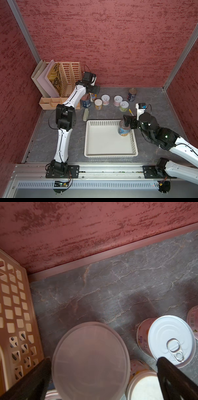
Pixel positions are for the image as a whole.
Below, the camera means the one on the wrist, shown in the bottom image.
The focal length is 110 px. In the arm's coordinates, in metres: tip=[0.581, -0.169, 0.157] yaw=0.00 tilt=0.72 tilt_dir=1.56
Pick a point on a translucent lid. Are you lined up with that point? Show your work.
Translucent lid: at (90, 361)
Going straight down, the gripper lands at: (104, 362)
Gap right in the image ≈ -0.011 m
Gap up in the image ≈ 0.002 m
Image right, in the arm's axes = (cos(yaw), sin(yaw)) = (cos(0.00), sin(0.00)) = (1.000, 0.000)
Image up, in the arm's axes = (-sin(yaw), cos(yaw)) = (0.000, 1.000)
Move = gap right * image right + gap up * image up = -0.011 * (1.000, 0.000) + 0.002 * (0.000, 1.000) = (-0.011, 0.002) m
Goal = tip + move = (0.581, -0.169) + (-0.011, 0.002) = (0.570, -0.167) m
Distance to move = sqrt((-0.011)^2 + 0.002^2) = 0.011 m
Lined up (within 0.02 m)? 0.011 < 0.02, so yes
